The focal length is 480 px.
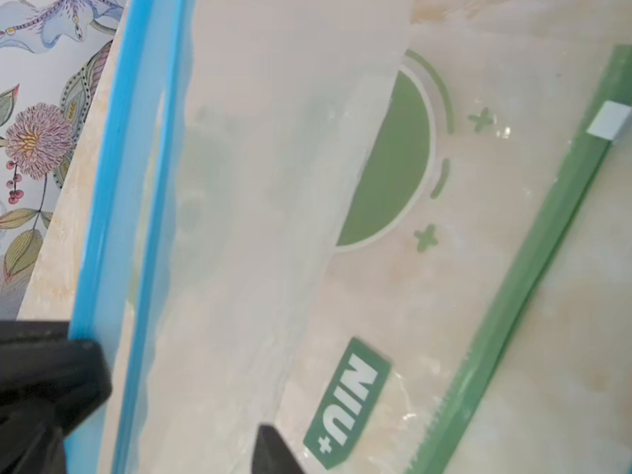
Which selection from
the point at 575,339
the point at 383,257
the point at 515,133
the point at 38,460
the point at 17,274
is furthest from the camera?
the point at 17,274

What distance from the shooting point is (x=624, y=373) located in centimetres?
23.2

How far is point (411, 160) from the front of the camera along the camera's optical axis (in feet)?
0.940

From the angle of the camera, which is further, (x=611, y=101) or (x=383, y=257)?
(x=383, y=257)

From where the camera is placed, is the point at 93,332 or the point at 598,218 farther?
the point at 598,218

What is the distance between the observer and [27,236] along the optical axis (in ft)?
1.797

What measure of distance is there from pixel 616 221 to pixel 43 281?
19.88 inches

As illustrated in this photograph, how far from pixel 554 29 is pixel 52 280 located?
484mm

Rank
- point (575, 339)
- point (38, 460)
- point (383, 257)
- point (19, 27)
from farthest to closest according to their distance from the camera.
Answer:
point (19, 27) > point (383, 257) > point (575, 339) > point (38, 460)

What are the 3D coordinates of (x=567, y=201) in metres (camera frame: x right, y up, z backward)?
(0.102, 0.016, -0.248)

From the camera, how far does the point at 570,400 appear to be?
238mm

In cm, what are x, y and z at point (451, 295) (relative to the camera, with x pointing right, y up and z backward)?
(6.0, -2.5, -26.6)

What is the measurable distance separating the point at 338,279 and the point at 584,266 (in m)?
0.111

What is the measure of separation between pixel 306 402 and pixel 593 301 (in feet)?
0.478

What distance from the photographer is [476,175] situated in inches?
10.58

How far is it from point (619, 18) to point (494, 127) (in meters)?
0.060

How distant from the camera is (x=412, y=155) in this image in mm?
286

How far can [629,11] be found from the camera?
24.6cm

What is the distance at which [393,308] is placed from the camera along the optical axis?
280 mm

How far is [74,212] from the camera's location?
0.484 meters

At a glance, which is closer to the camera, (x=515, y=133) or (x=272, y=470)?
(x=272, y=470)

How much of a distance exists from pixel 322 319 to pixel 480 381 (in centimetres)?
8.4

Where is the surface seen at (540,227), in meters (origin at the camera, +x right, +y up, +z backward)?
(0.093, 0.006, -0.252)
